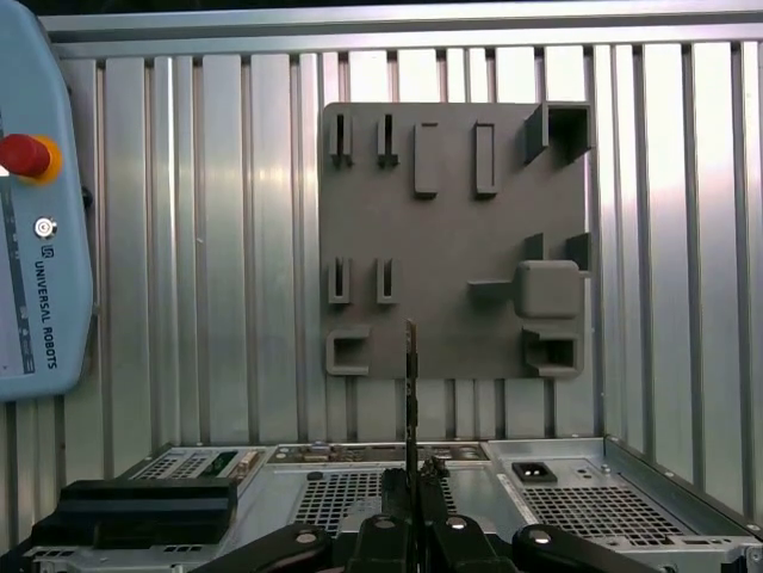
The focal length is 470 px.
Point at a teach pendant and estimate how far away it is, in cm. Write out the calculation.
Position in the image: (36, 239)
Endpoints: (46, 36), (46, 395)
Span in the image = 395 - 36 = 359 px
Physical span ≈ 26.6 cm
Distance from the camera = focal length * physical span / span in the image = 470 * 26.6 / 359 = 34.8 cm
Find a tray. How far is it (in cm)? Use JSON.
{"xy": [453, 228], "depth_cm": 36.9}
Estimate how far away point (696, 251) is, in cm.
37.4
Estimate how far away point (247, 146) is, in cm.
37.6
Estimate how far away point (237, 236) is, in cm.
37.6
